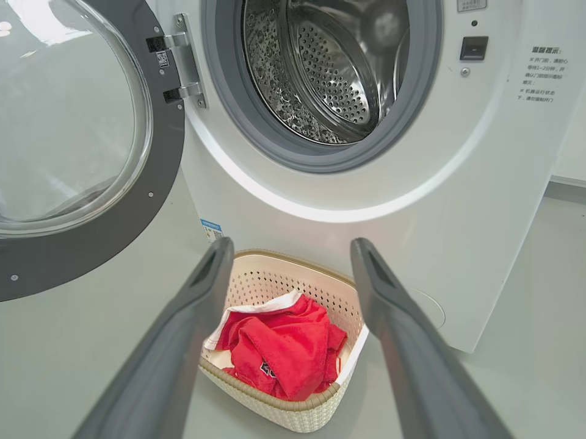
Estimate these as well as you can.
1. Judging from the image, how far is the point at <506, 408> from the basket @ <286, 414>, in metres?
0.343 metres
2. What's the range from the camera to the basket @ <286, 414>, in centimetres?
37.2 centimetres
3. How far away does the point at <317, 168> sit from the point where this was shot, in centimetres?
47.0 centimetres
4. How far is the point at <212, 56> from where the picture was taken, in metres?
0.477 metres
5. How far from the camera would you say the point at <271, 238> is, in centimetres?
58.8 centimetres
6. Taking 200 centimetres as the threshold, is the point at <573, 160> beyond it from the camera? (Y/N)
N
